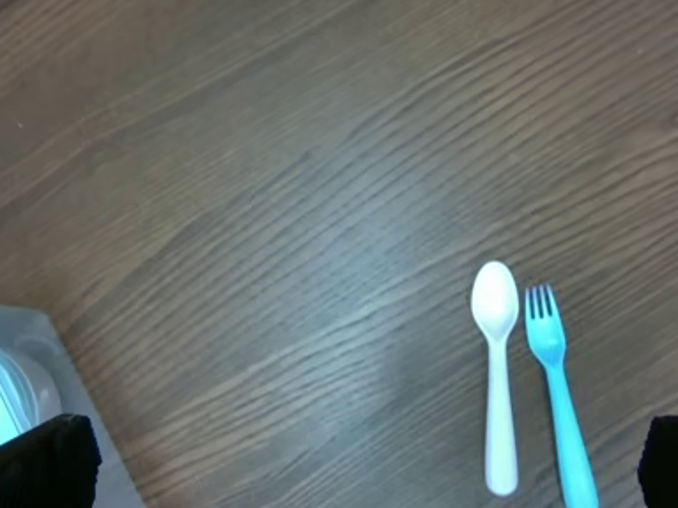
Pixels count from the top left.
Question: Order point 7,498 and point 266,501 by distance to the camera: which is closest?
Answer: point 7,498

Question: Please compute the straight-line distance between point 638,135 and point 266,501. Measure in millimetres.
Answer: about 381 millimetres

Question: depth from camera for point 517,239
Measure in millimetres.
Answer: about 416 millimetres

